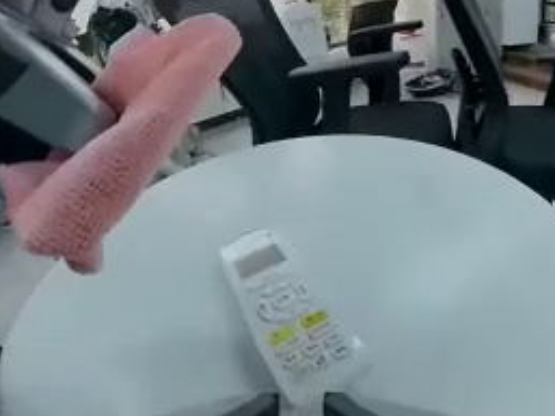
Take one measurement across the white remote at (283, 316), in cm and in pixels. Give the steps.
Actual span ≈ 4.4 cm
Opposite edges: (254, 334), (317, 296)
Span in the image = sqrt((317 - 254)^2 + (334 - 296)^2) = 74 px
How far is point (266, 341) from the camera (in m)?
0.18
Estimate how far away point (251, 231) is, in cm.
31.2
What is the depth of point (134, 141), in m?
0.10
